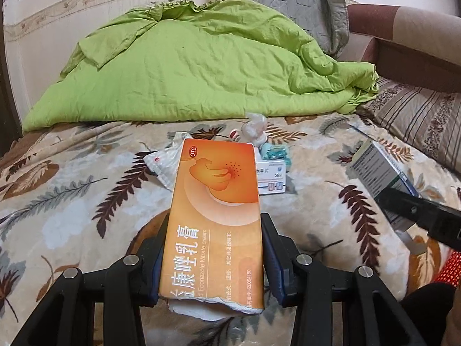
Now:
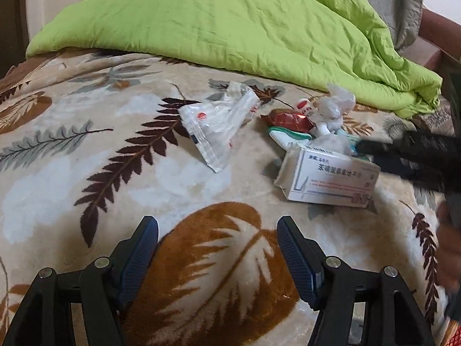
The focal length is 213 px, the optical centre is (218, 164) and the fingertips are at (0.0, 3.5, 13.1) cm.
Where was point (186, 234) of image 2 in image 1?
[155, 224]
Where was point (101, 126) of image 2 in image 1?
[99, 177]
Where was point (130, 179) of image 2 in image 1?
[122, 203]
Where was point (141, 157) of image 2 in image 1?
[126, 191]
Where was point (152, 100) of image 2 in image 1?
[129, 156]
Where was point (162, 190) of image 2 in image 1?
[141, 206]
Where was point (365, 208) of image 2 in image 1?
[284, 192]
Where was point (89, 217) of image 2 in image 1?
[101, 225]
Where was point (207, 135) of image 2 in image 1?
[162, 170]
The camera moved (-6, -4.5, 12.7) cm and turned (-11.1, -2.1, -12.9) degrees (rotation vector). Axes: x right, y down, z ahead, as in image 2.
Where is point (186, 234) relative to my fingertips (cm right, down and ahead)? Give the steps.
Match in image 1: (155, 224)
Lens distortion: small
Corrected for the turn = (155, 224) rotated by (11.1, 2.1, 12.9) degrees = (158, 167)
Shift in y = 167 - 234 = -67 px
Pixels from centre = 167 - 164 = 3 px
Depth = (focal length · move down - pixels from centre · move ahead) / shift = (213 · (-4.5) - 3 · 12.7) / (-67) = (-958.5 - 38.1) / (-67) = -996.6 / (-67) = 14.9 cm
Right of the camera ≈ -2.3 cm
Down from the camera ≈ 5.2 cm
Offset = (right, down, depth) - fingertips = (-2.3, 5.2, 14.9) - (0.0, 3.5, 13.1) = (-2.3, 1.7, 1.8) cm
Between the fingers? no
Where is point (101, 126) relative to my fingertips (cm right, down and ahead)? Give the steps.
Match in image 1: (99, 177)
Lens distortion: too large to triangulate
Depth by eye ≈ 21.9 cm
Right of the camera ≈ -13.6 cm
Down from the camera ≈ -4.4 cm
Offset = (right, down, depth) - fingertips = (-13.6, -4.4, 21.9) - (0.0, 3.5, 13.1) = (-13.6, -7.9, 8.8) cm
Between the fingers? no
